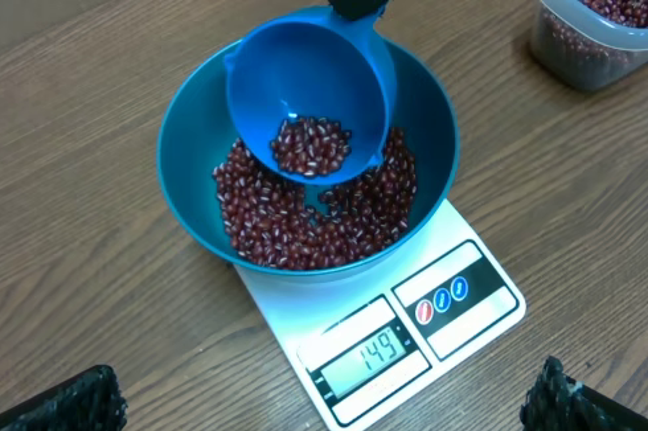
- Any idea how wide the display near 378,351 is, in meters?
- ~0.020 m
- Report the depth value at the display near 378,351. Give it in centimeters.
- ~27.2 cm
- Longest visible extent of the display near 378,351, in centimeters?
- ~5.1 cm
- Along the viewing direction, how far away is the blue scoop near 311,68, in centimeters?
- ~20.4 cm
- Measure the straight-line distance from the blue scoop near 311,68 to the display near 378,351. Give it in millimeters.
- ~171 mm
